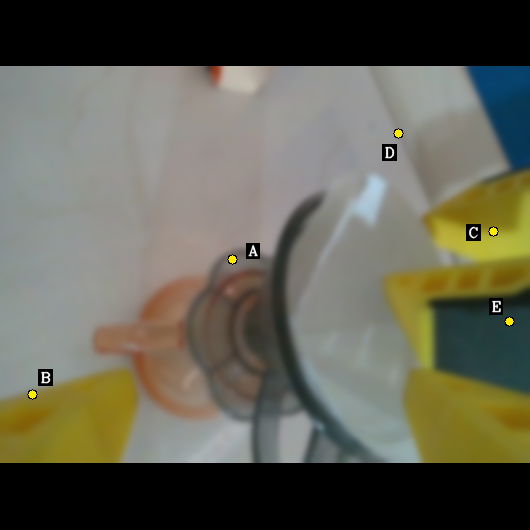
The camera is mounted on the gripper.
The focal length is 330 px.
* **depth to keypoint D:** 61.4cm
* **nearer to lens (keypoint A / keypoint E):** keypoint E
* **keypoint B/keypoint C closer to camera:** keypoint B
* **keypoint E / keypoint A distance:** 12.7cm
